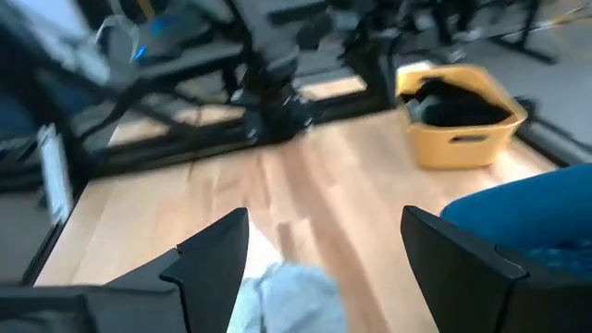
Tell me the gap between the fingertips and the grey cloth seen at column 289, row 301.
roughly 21.7 centimeters

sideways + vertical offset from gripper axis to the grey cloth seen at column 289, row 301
left by 2.5 centimeters / down by 17.0 centimeters

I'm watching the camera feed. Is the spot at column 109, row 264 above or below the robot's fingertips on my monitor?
below

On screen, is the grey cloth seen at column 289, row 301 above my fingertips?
no

